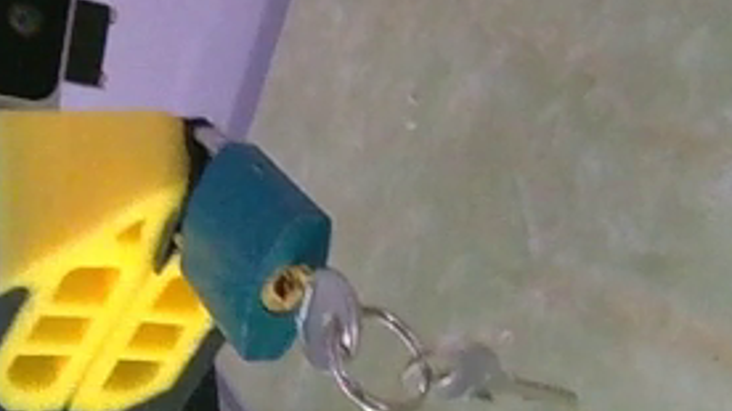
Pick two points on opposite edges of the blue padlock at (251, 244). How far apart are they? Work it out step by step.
Physical span ≈ 2.5 cm
Endpoints: (220, 326), (280, 173)
Span in pixels = sqrt((280 - 220)^2 + (326 - 173)^2) = 164 px
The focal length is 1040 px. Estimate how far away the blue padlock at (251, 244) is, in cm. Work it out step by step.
Depth = focal length * physical span / span in pixels = 1040 * 2.5 / 164 = 15.9 cm
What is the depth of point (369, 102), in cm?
48.8
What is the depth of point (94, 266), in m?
0.17
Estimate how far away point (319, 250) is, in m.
0.15
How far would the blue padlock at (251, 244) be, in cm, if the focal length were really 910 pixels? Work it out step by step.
Depth = focal length * physical span / span in pixels = 910 * 2.5 / 164 = 13.9 cm
